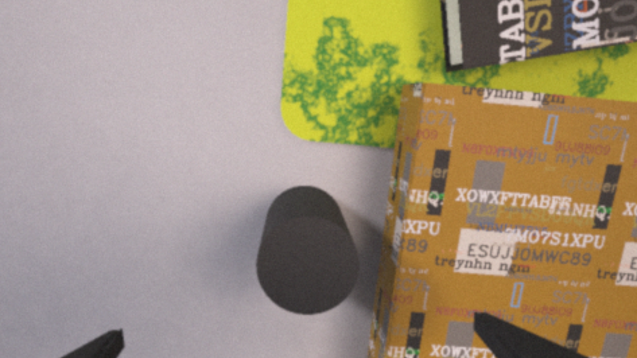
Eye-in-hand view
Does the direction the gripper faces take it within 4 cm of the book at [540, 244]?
no
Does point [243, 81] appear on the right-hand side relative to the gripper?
no
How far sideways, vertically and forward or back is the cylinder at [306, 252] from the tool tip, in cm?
0.3 cm right, 1.2 cm up and 3.0 cm forward, relative to the hand.
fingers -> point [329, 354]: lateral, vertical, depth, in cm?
1.5 cm right, 5.3 cm down and 8.9 cm forward to reach point [329, 354].
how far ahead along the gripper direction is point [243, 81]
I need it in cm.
Around 8.9 cm forward.
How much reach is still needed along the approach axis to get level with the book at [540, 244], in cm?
The book at [540, 244] is 5.2 cm ahead.
